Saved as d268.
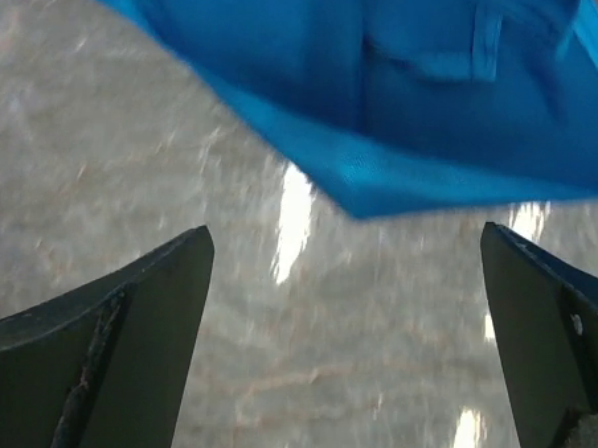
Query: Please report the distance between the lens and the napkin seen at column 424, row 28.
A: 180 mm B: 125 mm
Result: A: 180 mm
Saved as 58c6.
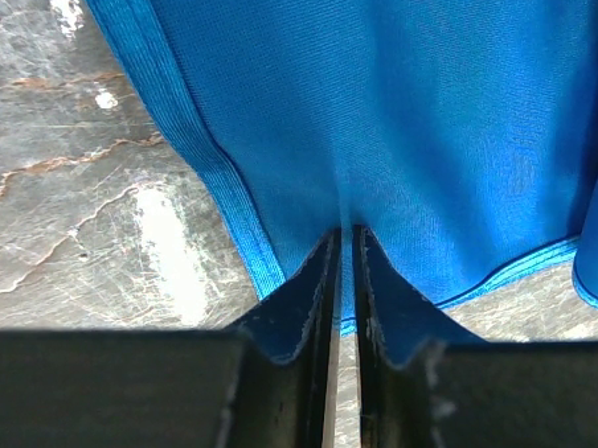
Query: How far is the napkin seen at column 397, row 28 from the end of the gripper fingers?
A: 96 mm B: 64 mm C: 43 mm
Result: B: 64 mm
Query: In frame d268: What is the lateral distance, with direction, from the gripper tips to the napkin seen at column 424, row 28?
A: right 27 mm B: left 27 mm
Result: A: right 27 mm
